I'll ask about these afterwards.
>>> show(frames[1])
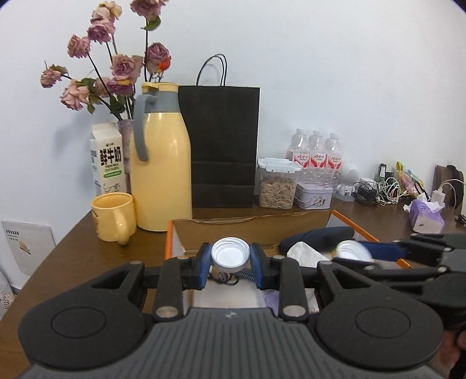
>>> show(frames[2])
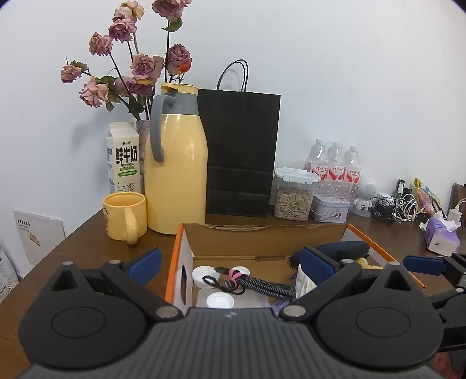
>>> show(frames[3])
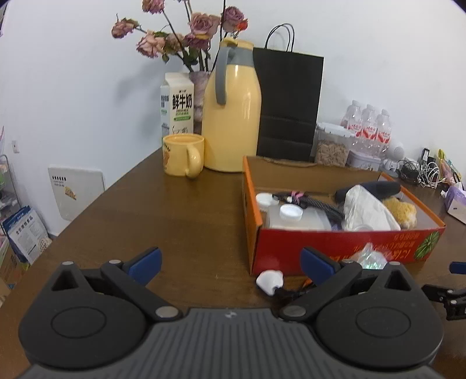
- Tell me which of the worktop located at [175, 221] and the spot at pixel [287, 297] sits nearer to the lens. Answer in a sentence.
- That's the spot at pixel [287, 297].
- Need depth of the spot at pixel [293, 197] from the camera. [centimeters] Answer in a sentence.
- The depth is 30.5 centimetres.
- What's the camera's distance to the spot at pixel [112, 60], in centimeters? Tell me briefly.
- 62.1 centimetres or so.
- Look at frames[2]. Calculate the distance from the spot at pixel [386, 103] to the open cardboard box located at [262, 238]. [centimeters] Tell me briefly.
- 69.1 centimetres
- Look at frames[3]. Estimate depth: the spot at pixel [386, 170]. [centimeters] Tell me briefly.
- 65.7 centimetres from the camera.
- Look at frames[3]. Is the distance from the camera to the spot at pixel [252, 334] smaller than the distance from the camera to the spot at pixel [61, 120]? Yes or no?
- Yes.
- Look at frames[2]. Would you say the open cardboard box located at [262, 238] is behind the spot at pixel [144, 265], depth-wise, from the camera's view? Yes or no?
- Yes.
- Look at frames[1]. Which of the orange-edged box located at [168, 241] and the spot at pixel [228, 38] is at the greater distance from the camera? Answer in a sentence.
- The spot at pixel [228, 38] lies farther out.
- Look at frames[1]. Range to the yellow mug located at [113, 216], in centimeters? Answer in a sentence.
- The depth is 36.8 centimetres.
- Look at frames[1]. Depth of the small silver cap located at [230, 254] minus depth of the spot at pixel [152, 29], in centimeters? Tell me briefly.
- Approximately -17.1 centimetres.
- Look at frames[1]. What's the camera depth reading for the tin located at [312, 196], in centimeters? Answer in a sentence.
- I'd say 59.7 centimetres.
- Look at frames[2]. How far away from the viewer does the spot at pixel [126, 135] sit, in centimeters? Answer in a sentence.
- That's 47.3 centimetres.
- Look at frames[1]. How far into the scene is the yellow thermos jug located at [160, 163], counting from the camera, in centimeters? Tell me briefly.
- Somewhere near 40.5 centimetres.
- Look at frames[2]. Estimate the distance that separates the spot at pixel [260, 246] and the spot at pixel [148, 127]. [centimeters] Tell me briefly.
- Somewhere around 38.8 centimetres.
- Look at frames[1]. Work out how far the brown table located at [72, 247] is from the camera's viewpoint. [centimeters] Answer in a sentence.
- It's about 35.0 centimetres away.
